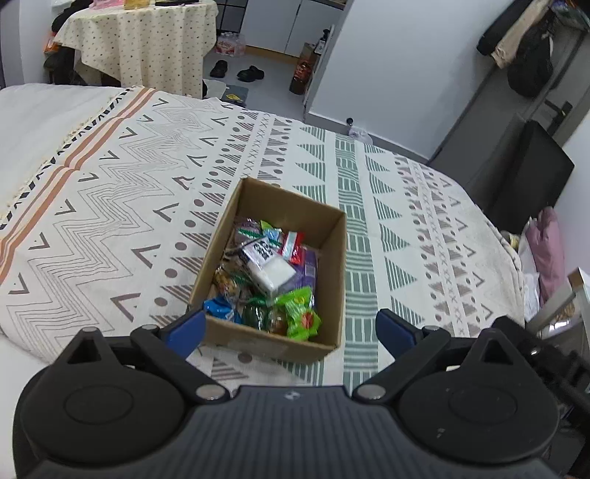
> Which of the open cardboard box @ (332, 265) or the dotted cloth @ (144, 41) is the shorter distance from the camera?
The open cardboard box, I think.
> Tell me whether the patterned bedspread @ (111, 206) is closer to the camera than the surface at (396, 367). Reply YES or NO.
NO
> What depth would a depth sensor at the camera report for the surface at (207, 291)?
It's 31.6 cm away.
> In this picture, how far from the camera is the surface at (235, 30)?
Around 227.5 cm.
